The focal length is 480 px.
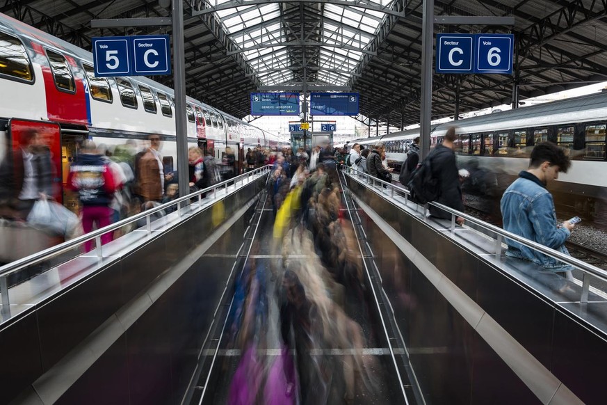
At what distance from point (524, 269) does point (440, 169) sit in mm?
2321

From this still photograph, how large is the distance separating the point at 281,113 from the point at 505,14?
50.8 feet

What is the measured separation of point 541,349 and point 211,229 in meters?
6.14

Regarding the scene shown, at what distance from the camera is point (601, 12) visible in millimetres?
15445

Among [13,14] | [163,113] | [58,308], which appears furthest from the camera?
[13,14]

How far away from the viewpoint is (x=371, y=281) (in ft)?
33.3

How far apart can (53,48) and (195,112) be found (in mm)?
9004

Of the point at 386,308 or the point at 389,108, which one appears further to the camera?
the point at 389,108

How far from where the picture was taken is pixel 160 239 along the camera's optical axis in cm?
506

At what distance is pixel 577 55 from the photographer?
74.4ft

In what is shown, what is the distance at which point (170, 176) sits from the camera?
9.63m

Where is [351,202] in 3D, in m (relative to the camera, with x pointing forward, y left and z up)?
(14.66, -1.45, -0.01)

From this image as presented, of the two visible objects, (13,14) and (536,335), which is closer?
(536,335)

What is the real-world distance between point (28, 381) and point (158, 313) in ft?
7.73

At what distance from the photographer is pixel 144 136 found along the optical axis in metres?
12.0

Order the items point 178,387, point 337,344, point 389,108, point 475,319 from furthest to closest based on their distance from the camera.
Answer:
point 389,108 > point 337,344 > point 178,387 > point 475,319

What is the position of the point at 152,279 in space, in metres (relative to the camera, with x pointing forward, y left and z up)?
(4.80, 1.49, -0.76)

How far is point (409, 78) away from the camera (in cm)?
3575

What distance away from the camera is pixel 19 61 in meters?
6.94

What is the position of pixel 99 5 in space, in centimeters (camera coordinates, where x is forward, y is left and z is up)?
(1853, 779, 753)

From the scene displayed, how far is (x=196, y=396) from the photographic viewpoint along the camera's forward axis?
6.47 meters

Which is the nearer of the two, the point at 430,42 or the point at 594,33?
the point at 430,42

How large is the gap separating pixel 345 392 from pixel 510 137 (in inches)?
402
